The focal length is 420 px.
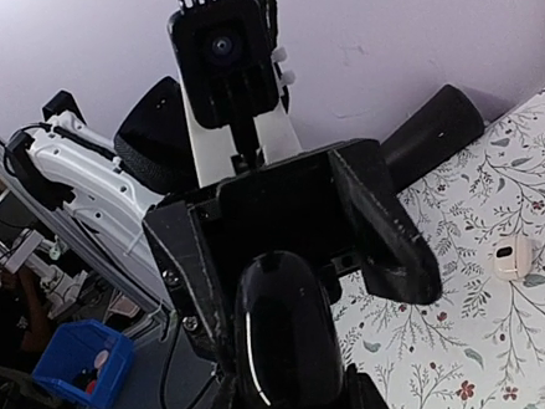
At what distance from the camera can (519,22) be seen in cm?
58.1

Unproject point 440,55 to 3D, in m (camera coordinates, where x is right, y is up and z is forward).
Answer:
(0.267, 0.236, 0.610)

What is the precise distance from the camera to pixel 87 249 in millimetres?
726

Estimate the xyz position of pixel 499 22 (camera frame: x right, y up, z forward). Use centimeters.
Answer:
(37.4, 29.5, 58.2)

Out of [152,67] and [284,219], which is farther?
[152,67]

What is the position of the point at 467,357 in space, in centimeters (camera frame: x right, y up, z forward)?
(19.3, -15.7, 37.7)

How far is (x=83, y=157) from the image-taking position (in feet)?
1.26

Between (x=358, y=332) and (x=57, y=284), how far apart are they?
3.607 ft

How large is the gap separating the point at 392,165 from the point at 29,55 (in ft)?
1.99

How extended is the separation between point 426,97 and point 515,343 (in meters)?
0.43

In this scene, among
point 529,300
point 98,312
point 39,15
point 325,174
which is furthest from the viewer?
point 98,312

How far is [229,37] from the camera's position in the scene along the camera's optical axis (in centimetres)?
15.7

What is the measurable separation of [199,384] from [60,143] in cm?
41.5

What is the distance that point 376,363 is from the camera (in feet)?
1.47

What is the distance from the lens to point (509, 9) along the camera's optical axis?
1.869 feet

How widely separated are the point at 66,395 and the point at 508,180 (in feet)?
2.80

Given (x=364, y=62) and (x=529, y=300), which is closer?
(x=529, y=300)

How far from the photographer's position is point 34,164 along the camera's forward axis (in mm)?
396

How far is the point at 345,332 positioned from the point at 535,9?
1.990ft

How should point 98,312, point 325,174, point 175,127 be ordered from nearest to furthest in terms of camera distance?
1. point 325,174
2. point 175,127
3. point 98,312

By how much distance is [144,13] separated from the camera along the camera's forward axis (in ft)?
1.84

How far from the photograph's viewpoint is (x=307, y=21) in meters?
0.58

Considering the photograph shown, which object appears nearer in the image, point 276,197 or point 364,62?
point 276,197
